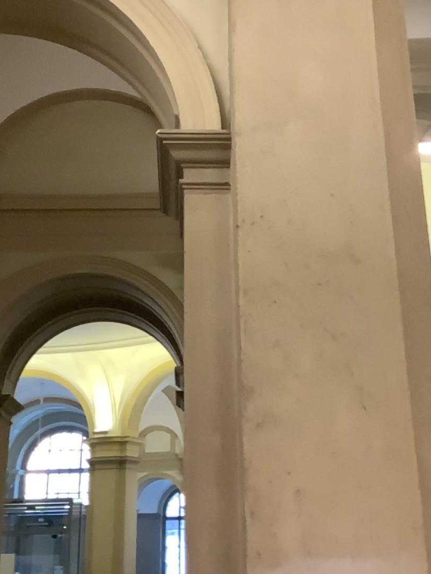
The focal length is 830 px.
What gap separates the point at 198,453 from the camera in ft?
8.98

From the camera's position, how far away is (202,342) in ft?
9.27

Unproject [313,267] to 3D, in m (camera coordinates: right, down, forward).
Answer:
(0.33, -0.07, 2.78)

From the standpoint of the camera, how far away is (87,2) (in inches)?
134

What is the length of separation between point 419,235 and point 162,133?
1038mm

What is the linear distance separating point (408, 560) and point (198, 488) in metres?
0.68

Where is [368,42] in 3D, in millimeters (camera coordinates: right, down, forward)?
(574, -918, 3056)

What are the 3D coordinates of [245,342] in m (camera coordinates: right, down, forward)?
(0.10, 0.18, 2.70)

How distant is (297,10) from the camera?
3.09 meters

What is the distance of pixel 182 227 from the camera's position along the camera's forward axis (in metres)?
3.05

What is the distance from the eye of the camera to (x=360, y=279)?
109 inches

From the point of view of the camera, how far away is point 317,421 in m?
2.62

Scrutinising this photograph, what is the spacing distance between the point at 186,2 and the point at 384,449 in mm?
1886

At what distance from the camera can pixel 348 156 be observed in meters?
2.90

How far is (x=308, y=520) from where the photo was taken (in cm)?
253
